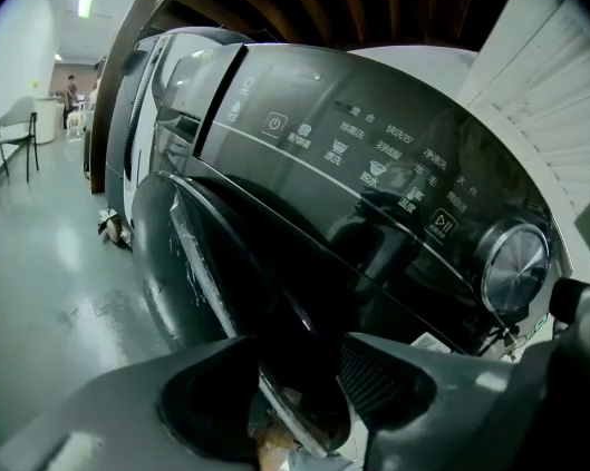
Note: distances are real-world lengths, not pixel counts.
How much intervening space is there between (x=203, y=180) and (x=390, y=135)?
0.171 metres

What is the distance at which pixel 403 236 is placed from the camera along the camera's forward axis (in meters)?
0.095

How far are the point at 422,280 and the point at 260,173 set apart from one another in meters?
0.141

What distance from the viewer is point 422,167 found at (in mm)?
83

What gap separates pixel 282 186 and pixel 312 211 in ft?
0.096

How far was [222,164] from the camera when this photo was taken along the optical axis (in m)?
0.146

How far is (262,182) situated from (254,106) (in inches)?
2.58

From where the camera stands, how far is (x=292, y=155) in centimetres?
11.4

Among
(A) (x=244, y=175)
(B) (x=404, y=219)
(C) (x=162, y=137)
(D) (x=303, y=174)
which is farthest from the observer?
(C) (x=162, y=137)

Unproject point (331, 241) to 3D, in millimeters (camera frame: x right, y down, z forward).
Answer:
(26, 4, 115)

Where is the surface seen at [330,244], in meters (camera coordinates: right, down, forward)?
(0.025, 0.006, 0.116)

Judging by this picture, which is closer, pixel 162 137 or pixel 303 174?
pixel 303 174

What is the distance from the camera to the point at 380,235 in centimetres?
10.1

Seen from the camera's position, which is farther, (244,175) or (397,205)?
(244,175)

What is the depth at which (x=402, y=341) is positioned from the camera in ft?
0.349

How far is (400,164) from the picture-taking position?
8.7 cm

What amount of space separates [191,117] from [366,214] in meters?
0.213

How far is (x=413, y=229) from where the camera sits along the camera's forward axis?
92 mm

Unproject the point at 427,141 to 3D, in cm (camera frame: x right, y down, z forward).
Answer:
(7.7, -5.7, 7.8)

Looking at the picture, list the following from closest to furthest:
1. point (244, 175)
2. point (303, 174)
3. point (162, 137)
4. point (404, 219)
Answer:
point (404, 219), point (303, 174), point (244, 175), point (162, 137)

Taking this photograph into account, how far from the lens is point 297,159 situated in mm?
114

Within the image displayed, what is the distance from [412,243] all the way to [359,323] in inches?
2.90
